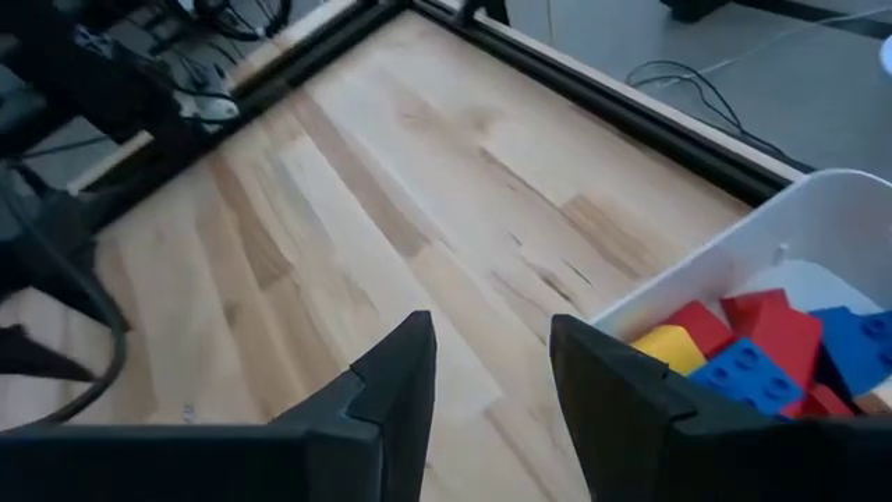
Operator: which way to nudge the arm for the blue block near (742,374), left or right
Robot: Right
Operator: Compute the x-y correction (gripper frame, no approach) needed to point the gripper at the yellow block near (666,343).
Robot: 101 mm to the right; 70 mm down
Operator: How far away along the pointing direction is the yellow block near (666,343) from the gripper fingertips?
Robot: Approximately 107 mm
